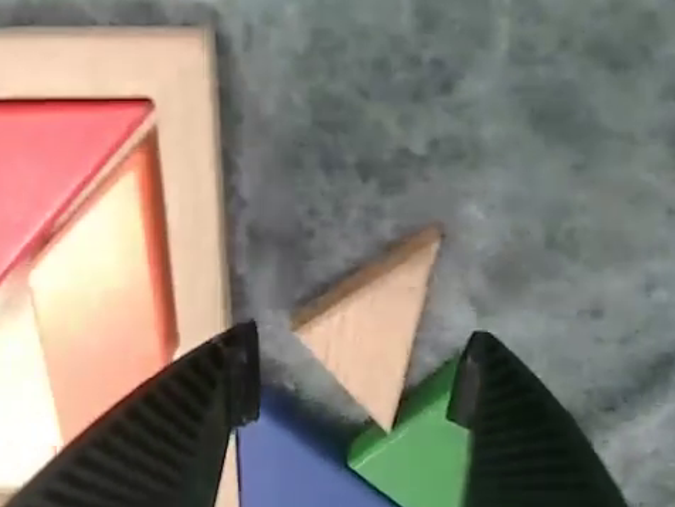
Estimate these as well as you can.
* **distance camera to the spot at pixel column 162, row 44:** 9.9 cm.
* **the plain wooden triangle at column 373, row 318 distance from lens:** 12.8 cm.
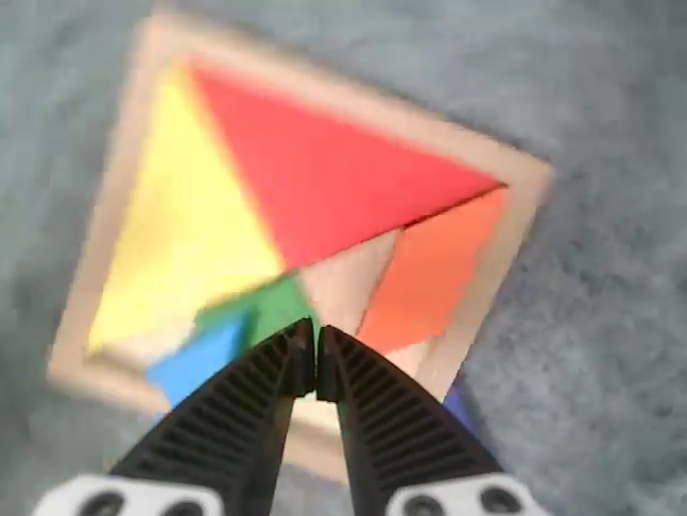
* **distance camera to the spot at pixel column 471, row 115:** 14.5 cm.
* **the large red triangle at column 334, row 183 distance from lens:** 14.2 cm.
